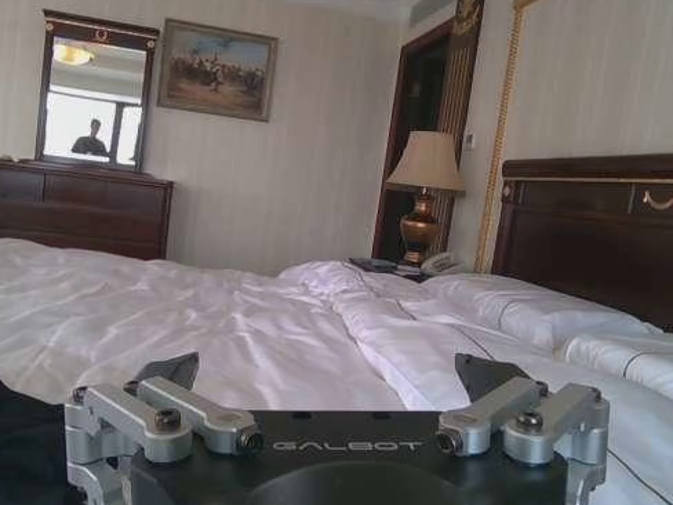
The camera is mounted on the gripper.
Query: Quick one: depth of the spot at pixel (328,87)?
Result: 3.96 meters
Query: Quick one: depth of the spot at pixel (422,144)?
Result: 2.80 meters
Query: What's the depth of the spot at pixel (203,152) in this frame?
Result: 3.78 meters
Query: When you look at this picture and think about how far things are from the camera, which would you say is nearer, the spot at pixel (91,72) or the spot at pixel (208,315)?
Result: the spot at pixel (208,315)
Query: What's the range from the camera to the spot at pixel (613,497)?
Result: 0.61 meters
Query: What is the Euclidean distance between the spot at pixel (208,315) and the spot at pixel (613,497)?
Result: 0.91 meters
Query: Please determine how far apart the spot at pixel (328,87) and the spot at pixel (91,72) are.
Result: 1.65 meters
